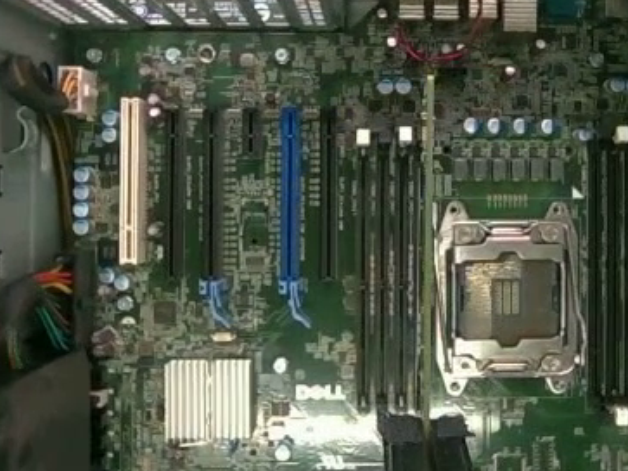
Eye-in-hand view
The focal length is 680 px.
1. The point at column 613, row 172 to the motherboard at pixel column 274, row 350, how far? A rough figure will do.
205 millimetres
2. The point at column 267, row 75 to the point at column 307, row 116, how far? A rough figure will do.
31 millimetres
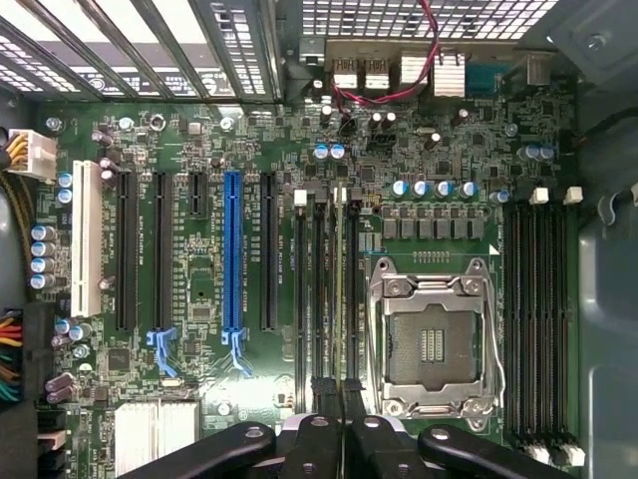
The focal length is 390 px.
3. The CPU socket at pixel column 431, row 344 to the point at column 424, row 378, how far? A rough figure will do.
20 millimetres
4. The point at column 530, row 122 to the point at column 572, row 23, how far? A rough figure will do.
70 millimetres
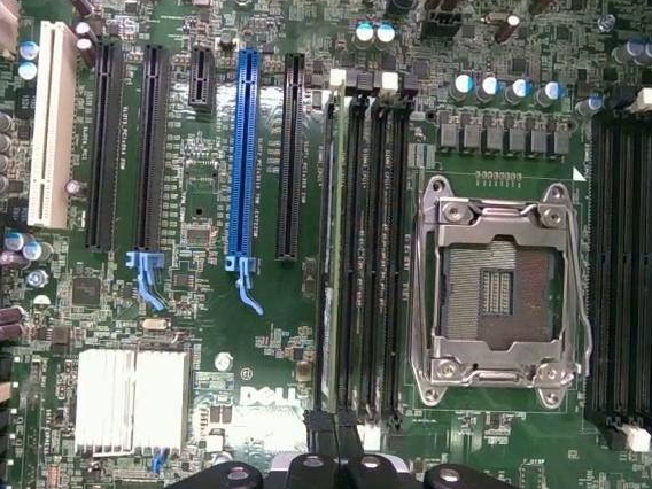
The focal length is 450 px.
5. The CPU socket at pixel column 503, row 288 to the point at column 374, row 181, how far? A rough figure will do.
76 millimetres
6. The point at column 397, row 346 to the ram at pixel column 334, row 241, how far? A rough figure will do.
55 millimetres
